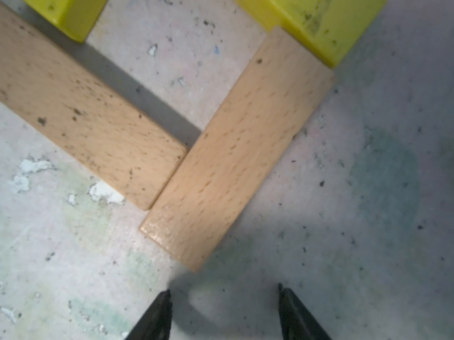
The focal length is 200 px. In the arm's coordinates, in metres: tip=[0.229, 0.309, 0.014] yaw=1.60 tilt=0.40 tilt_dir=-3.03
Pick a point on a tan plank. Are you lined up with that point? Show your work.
Tan plank: at (9, 57)
Where the gripper would land: (221, 296)
Offset right in the picture ≈ -0.085 m
Offset up in the picture ≈ 0.098 m
Picture right, in the arm's axes = (cos(yaw), sin(yaw)) = (cos(1.60), sin(1.60)) = (-0.029, 1.000)
Picture up, in the arm's axes = (-sin(yaw), cos(yaw)) = (-1.000, -0.029)
Move = offset right × picture right + offset up × picture up = -0.085 × (-0.029, 1.000) + 0.098 × (-1.000, -0.029) = (-0.096, -0.088) m
New position = tip + move = (0.229, 0.309) + (-0.096, -0.088) = (0.133, 0.221) m
Length of the move = √((-0.096)² + (-0.088)²) = 0.130 m
Lined up (within 0.02 m)? 0.130 ≥ 0.02, so no
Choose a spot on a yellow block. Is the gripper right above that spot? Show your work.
Yellow block: at (328, 25)
Where the gripper would land: (221, 296)
Offset right in the picture ≈ 0.039 m
Offset up in the picture ≈ 0.106 m
Picture right, in the arm's axes = (cos(yaw), sin(yaw)) = (cos(1.60), sin(1.60)) = (-0.029, 1.000)
Picture up, in the arm's axes = (-sin(yaw), cos(yaw)) = (-1.000, -0.029)
Move = offset right × picture right + offset up × picture up = 0.039 × (-0.029, 1.000) + 0.106 × (-1.000, -0.029) = (-0.107, 0.036) m
New position = tip + move = (0.229, 0.309) + (-0.107, 0.036) = (0.122, 0.345) m
Length of the move = √((-0.107)² + 0.036²) = 0.113 m
Lined up (within 0.02 m)? 0.113 ≥ 0.02, so no
